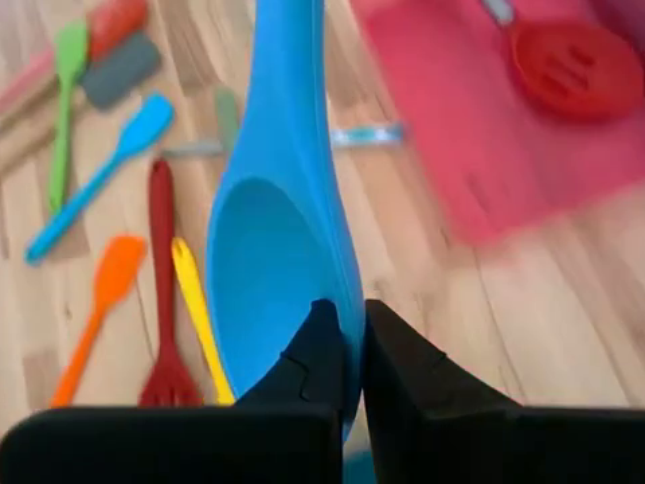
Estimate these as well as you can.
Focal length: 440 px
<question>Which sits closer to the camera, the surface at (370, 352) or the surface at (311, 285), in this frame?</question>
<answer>The surface at (370, 352)</answer>
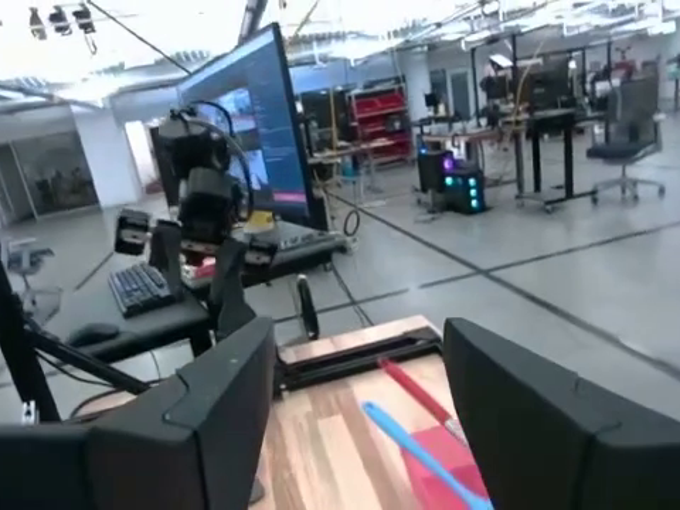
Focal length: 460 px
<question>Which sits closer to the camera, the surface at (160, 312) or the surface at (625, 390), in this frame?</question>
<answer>The surface at (160, 312)</answer>
